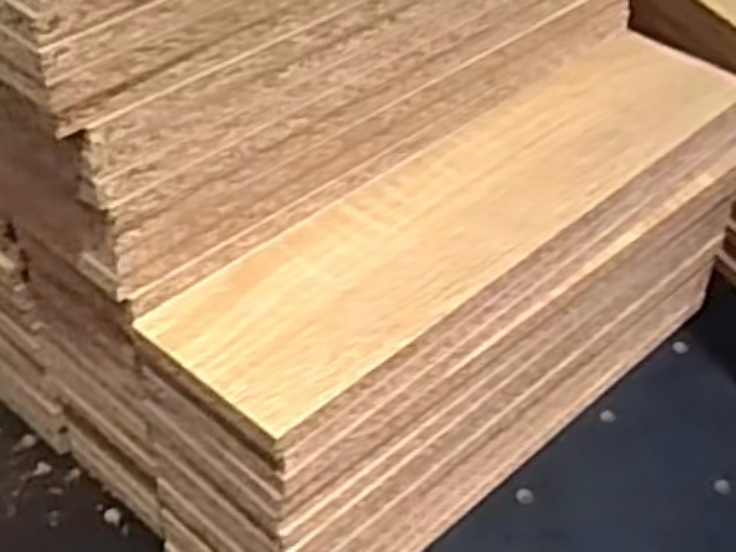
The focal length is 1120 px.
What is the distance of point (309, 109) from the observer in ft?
1.63

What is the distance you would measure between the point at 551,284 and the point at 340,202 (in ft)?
0.36

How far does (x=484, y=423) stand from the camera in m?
0.56

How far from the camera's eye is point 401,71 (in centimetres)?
53.4

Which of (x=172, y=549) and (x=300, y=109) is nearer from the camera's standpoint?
(x=300, y=109)

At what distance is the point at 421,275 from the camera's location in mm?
502

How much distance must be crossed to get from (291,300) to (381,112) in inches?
4.25

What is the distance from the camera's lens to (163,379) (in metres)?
0.48

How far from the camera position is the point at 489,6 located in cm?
56.2

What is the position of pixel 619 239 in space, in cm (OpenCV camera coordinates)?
(13.0, -1.9, 58.4)

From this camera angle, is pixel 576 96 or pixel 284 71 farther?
pixel 576 96

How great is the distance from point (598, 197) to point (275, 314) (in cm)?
17.6

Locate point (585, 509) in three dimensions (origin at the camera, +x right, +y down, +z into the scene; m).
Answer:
(0.117, 0.126, 0.600)

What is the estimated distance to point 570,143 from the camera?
1.924ft

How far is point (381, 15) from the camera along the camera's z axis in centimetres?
50.3

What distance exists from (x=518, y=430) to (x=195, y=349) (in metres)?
0.21

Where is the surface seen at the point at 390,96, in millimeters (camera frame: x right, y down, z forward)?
(11, -85, 537)

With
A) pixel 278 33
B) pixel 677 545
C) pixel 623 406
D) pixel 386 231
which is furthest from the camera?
pixel 623 406

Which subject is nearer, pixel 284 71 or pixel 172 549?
pixel 284 71

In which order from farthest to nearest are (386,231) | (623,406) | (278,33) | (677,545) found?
(623,406), (677,545), (386,231), (278,33)

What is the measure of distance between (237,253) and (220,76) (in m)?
0.09

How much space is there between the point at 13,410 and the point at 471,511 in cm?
26.6

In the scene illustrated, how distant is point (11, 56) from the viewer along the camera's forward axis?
1.287 feet
